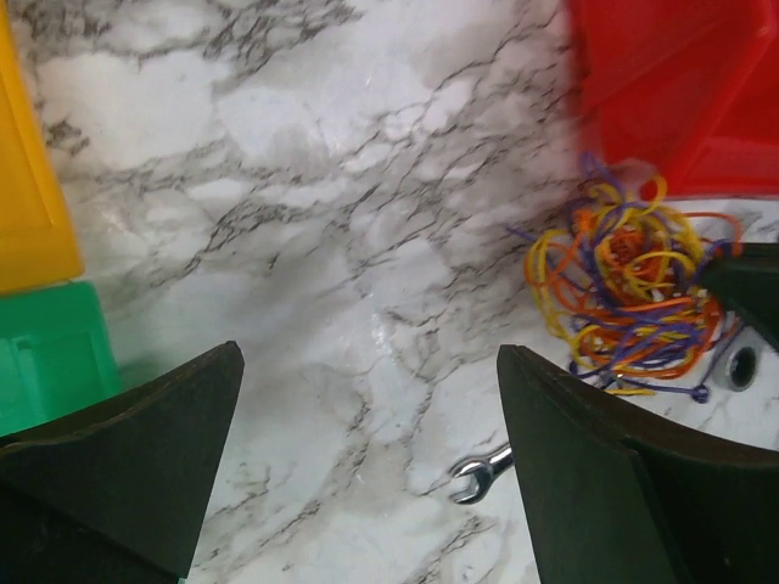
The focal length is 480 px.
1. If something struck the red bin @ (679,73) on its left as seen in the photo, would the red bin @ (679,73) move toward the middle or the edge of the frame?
the edge
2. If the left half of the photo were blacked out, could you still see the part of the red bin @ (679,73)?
yes
